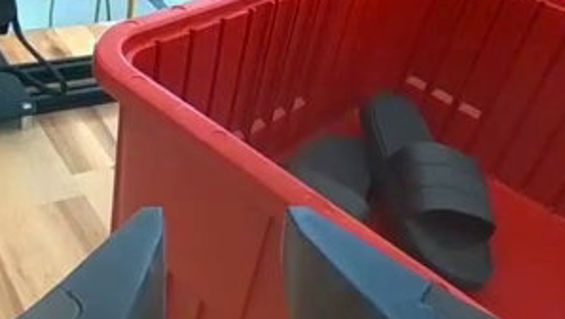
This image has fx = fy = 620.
How far away does the point at (262, 206) sit from the point where this was shot? Report lengths in centimetres. Roughly is fine. Reply in plain English.
The point at (262, 206) has a depth from the camera of 31 centimetres.
If you measured straight from the point at (334, 243) to the point at (234, 164) with a ruler, what would you get? Report lengths in centimetres. Roughly is fine. Reply in plain English.
From the point at (334, 243) to the point at (234, 164) it is 22 centimetres.
Given 20 centimetres, is the point at (334, 243) nearer the camera than that? (yes/no)
yes
the camera and the point at (234, 164) less than 20 centimetres apart? (yes/no)
no
quick check: the point at (283, 8) or the point at (446, 25) closer to cam? Reply in plain English.
Of the point at (446, 25) and the point at (283, 8), the one nearer the lens is the point at (283, 8).
